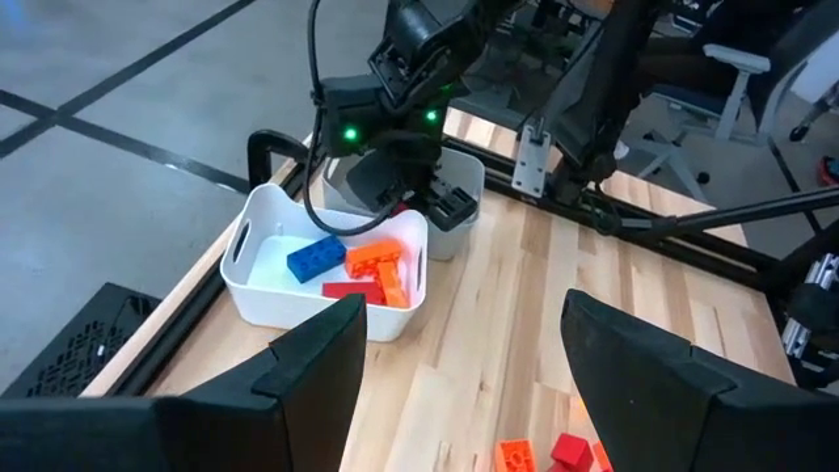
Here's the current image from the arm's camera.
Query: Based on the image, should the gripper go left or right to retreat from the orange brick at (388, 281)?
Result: Right
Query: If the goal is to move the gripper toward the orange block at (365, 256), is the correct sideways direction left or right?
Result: Left
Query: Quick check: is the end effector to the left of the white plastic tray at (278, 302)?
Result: No
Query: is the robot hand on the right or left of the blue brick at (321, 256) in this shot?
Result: Right
